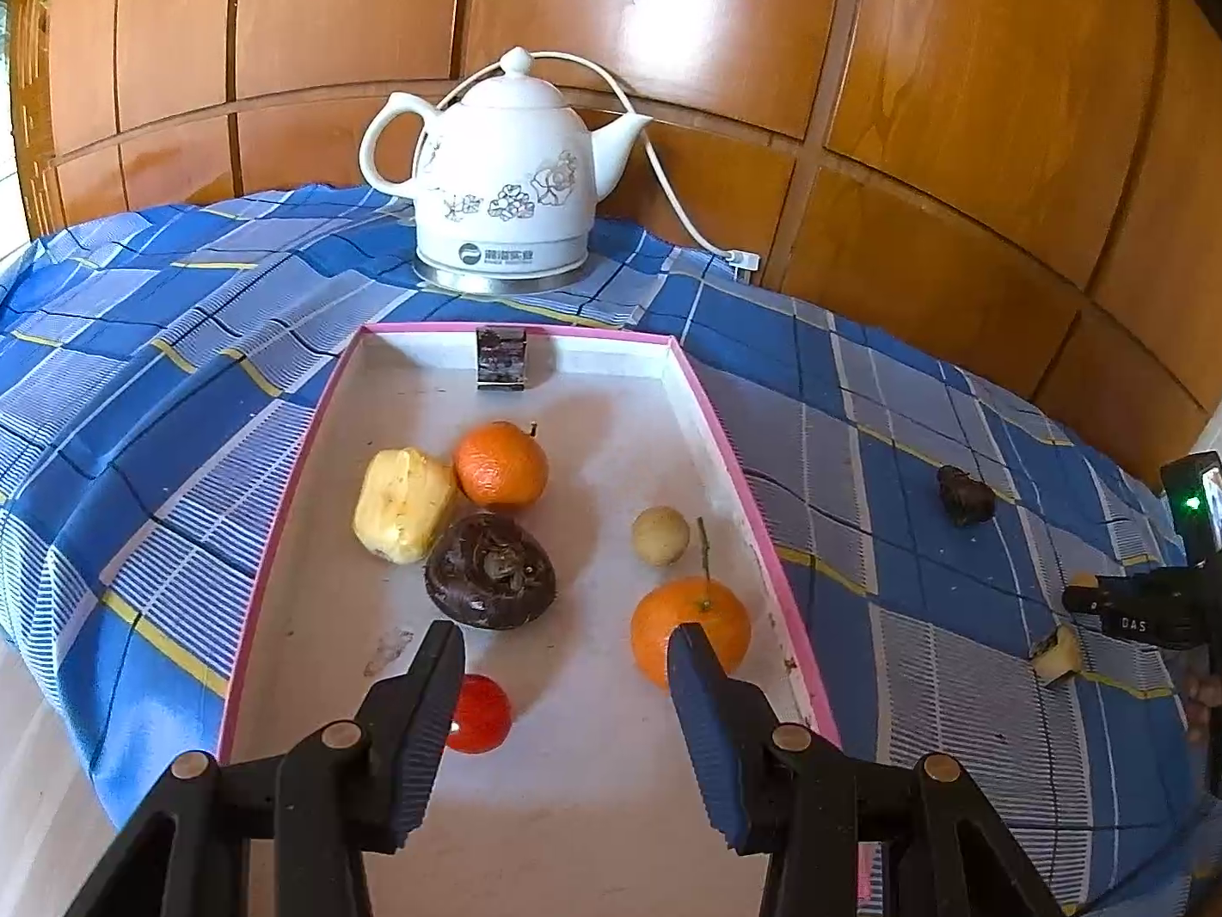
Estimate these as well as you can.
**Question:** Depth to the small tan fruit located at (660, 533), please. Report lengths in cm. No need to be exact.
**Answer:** ~21 cm

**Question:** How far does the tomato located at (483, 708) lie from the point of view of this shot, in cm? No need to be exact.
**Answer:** ~15 cm

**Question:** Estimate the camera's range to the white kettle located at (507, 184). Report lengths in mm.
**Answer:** ~330 mm

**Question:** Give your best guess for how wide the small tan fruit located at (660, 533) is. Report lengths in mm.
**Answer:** ~23 mm

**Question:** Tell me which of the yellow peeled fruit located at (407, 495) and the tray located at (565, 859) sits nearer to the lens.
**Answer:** the tray

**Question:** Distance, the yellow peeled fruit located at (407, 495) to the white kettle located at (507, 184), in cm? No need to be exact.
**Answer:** ~26 cm

